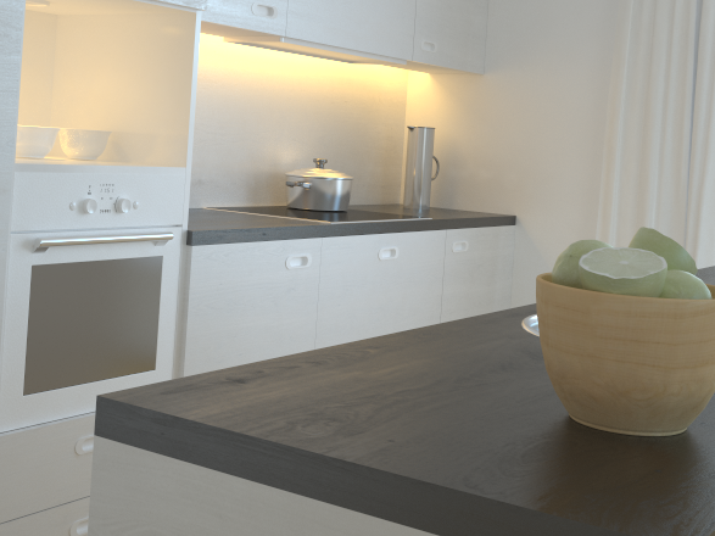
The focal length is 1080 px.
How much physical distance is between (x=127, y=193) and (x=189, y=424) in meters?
1.80

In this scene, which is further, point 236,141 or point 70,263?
point 236,141

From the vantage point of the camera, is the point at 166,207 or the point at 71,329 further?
the point at 166,207

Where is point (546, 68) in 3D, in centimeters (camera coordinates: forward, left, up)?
(447, -80, 84)

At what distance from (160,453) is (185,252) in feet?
6.35

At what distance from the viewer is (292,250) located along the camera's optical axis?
333 centimetres

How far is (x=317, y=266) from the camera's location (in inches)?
136

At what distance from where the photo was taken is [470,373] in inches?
52.2

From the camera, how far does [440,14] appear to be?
14.0 ft

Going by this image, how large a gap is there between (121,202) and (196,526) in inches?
70.6

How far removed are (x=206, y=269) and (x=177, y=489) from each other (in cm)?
199

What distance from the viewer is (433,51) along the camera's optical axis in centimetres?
426

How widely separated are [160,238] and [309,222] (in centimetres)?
77

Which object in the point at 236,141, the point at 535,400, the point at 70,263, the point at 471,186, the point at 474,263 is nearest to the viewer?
the point at 535,400

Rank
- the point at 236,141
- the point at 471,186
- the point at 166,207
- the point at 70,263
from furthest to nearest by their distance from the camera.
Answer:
the point at 471,186, the point at 236,141, the point at 166,207, the point at 70,263

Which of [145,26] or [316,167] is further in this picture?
[316,167]

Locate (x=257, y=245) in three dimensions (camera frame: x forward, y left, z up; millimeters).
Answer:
(3187, 293, 68)

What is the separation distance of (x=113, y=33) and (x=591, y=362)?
2.33 metres

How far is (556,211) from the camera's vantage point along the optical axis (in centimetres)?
450

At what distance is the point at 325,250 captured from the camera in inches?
137

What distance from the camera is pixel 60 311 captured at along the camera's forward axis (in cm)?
263

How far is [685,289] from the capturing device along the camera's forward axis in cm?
107

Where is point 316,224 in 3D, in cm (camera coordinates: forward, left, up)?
(343, 13, 14)
